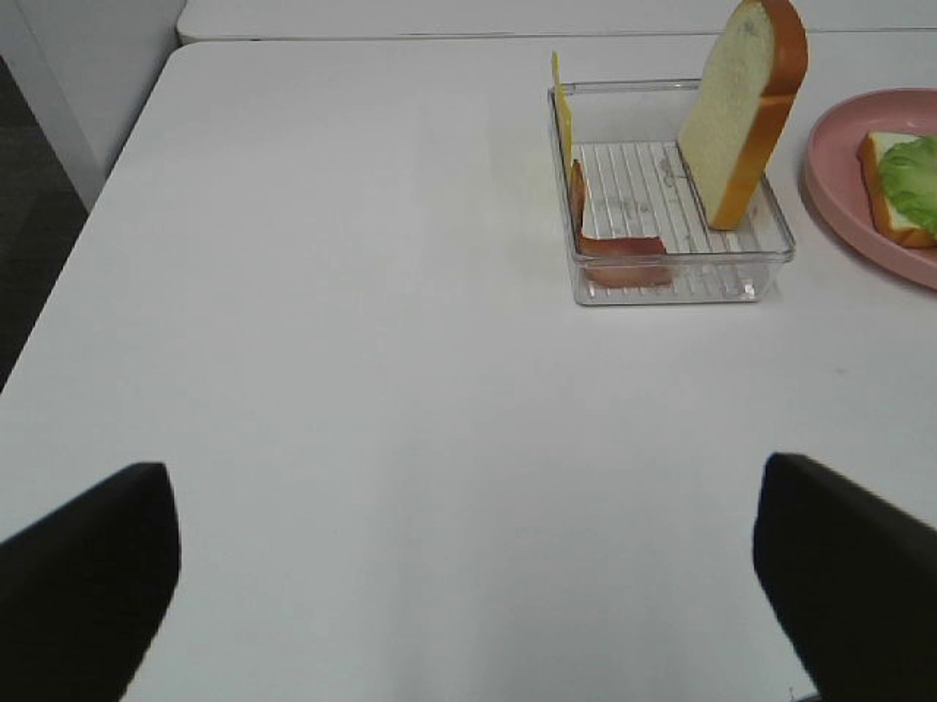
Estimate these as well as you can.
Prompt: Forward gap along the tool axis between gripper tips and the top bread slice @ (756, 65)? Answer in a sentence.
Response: The fingertips would draw level with the top bread slice @ (756, 65) after a forward move of 37.1 cm.

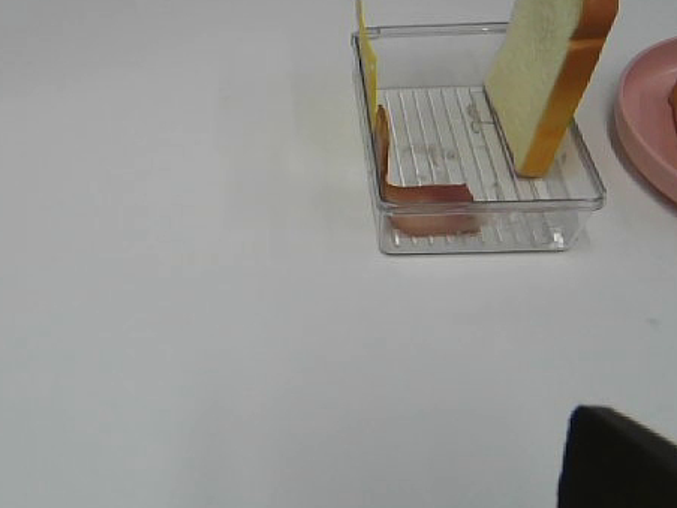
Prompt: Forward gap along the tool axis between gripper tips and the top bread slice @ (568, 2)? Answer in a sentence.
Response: The fingertips would draw level with the top bread slice @ (568, 2) after a forward move of 36.6 cm.

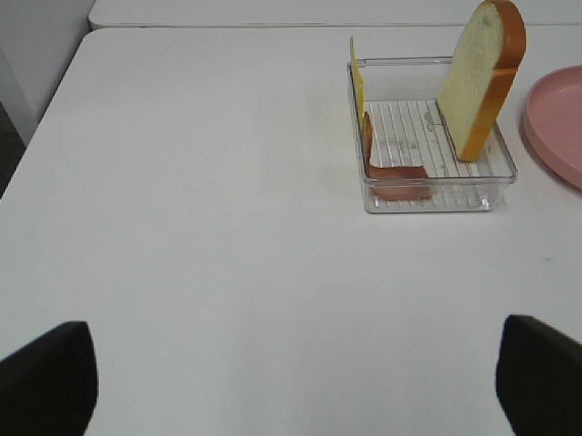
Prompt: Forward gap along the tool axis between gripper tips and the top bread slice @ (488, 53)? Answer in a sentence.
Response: The fingertips would draw level with the top bread slice @ (488, 53) after a forward move of 37.2 cm.

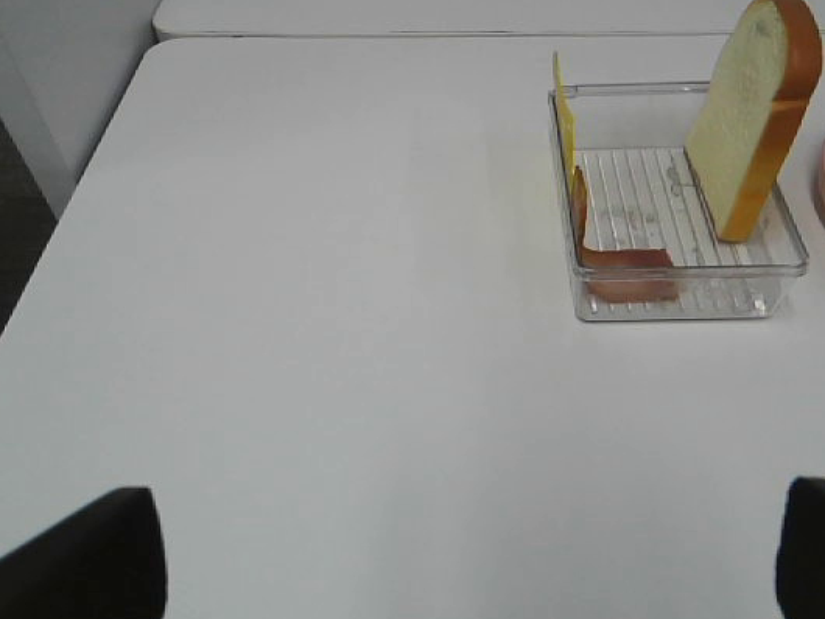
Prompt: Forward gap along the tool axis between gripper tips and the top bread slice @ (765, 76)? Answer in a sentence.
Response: The fingertips would draw level with the top bread slice @ (765, 76) after a forward move of 37.2 cm.

